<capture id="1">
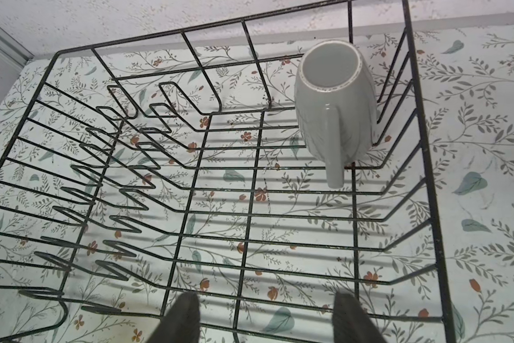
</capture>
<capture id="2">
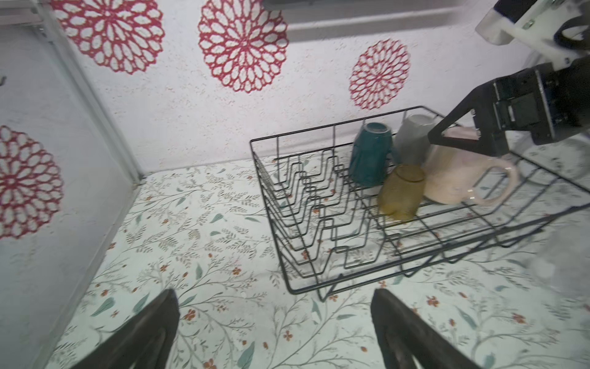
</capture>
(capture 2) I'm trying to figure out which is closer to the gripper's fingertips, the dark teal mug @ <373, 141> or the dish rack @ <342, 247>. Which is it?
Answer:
dish rack
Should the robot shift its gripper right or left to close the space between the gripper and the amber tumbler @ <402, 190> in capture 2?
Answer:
right
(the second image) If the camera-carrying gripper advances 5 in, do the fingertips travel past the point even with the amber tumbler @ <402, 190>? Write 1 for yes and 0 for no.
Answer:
0
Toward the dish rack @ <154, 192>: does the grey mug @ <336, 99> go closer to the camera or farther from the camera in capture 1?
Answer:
farther
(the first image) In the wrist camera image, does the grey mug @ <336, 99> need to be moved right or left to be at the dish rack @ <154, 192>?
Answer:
left
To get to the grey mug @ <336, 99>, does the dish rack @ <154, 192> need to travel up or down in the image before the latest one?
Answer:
up
